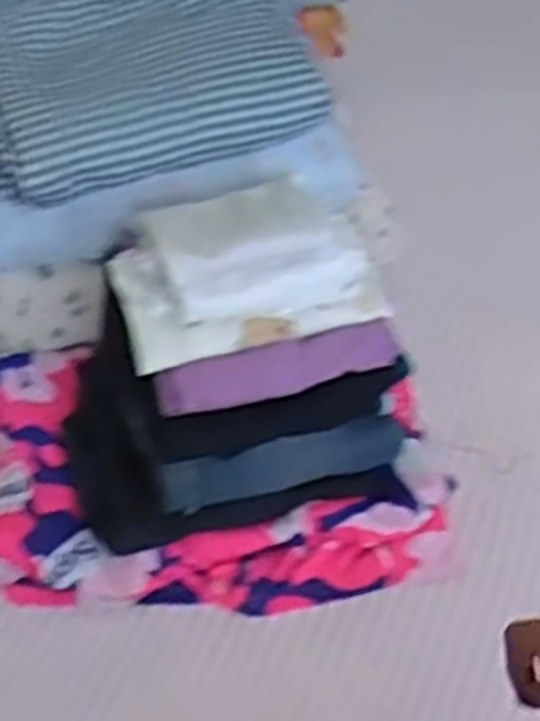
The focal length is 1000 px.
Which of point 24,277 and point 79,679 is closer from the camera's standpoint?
point 79,679

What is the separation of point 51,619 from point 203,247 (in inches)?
15.32

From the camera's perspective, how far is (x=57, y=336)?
110.4 cm

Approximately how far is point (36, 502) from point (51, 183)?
1.064ft

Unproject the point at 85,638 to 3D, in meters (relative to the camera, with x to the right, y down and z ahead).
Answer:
(-0.177, 0.266, 0.959)

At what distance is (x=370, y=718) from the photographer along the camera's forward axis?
96.7 cm

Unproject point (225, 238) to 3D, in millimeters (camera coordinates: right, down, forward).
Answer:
(-42, -116, 944)

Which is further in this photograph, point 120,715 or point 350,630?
point 350,630

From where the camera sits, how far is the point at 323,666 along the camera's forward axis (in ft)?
3.264

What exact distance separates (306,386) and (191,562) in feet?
0.707

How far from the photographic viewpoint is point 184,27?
42.74 inches

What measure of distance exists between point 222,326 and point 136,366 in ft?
0.296

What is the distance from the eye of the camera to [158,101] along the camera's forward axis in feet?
3.424

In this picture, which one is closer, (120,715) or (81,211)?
(120,715)

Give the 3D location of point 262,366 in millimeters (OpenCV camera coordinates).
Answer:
(-9, 5, 944)

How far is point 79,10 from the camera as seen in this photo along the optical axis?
1.099 meters

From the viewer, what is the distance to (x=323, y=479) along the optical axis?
40.55 inches

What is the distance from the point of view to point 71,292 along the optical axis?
42.68 inches

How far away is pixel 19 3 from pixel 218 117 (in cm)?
27.7

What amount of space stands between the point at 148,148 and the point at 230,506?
1.242 feet

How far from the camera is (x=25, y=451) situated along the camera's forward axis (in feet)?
3.410
